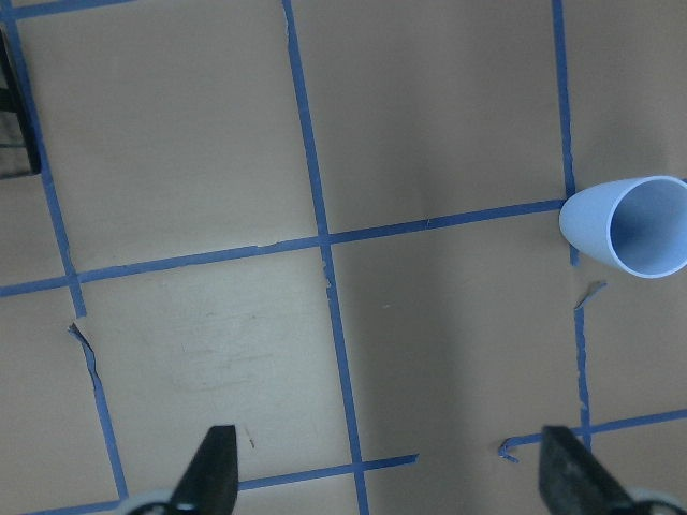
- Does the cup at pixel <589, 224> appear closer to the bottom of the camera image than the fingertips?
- No.
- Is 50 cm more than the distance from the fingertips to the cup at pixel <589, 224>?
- Yes.
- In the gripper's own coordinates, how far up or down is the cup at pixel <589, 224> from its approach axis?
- 5.7 cm up.
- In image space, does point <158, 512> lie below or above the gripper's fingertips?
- Below.
